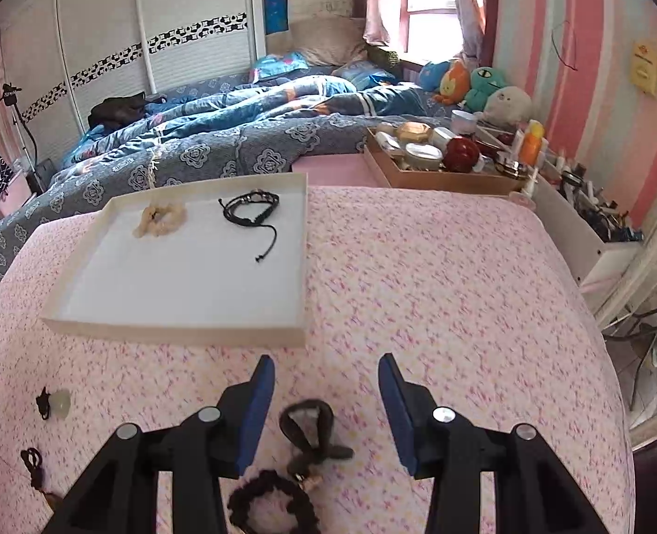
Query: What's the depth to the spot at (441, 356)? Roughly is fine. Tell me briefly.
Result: Roughly 0.23 m.
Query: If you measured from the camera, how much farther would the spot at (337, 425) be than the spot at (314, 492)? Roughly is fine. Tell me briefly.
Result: By about 0.04 m.
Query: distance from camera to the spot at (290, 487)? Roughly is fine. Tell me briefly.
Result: Close to 0.15 m.
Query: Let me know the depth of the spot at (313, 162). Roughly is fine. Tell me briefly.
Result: Estimated at 0.65 m.
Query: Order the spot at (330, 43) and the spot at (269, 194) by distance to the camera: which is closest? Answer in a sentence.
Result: It's the spot at (269, 194).
